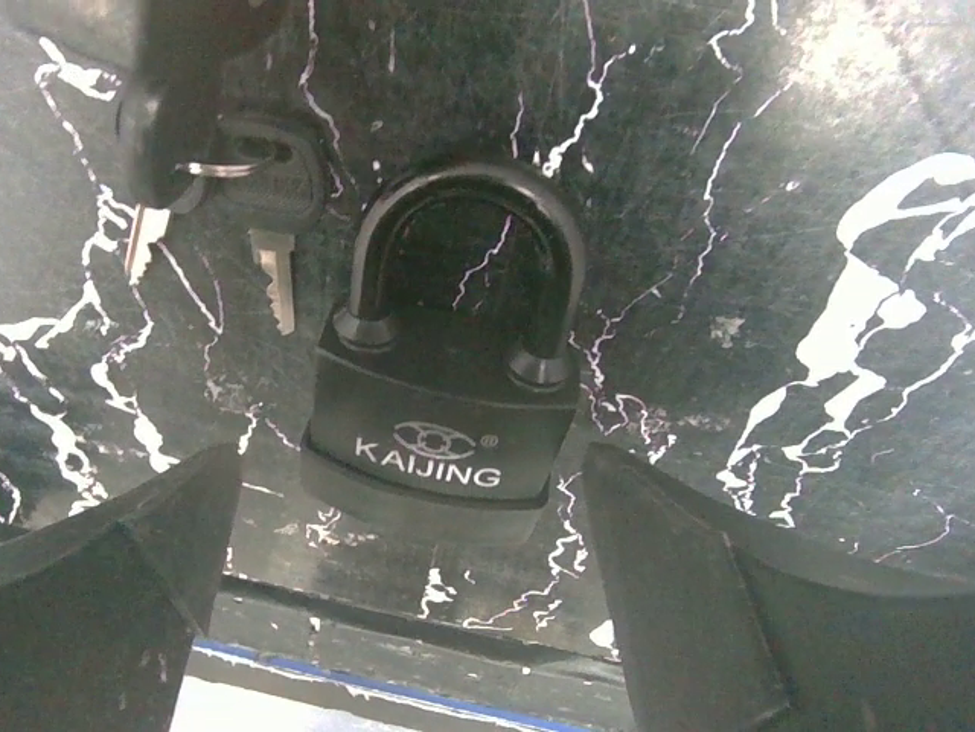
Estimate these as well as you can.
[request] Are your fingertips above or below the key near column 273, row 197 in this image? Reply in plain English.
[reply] The fingertips appear below the key near column 273, row 197 in the image.
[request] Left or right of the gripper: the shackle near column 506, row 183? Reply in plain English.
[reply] For alignment with the shackle near column 506, row 183, the direction of travel is right.
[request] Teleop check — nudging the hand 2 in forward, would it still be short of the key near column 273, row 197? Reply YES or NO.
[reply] NO
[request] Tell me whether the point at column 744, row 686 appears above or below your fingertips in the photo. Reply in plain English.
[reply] In the photo, the point at column 744, row 686 is below the fingertips.
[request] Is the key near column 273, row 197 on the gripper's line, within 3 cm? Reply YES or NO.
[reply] NO
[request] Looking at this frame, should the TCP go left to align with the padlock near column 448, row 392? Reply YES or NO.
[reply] NO
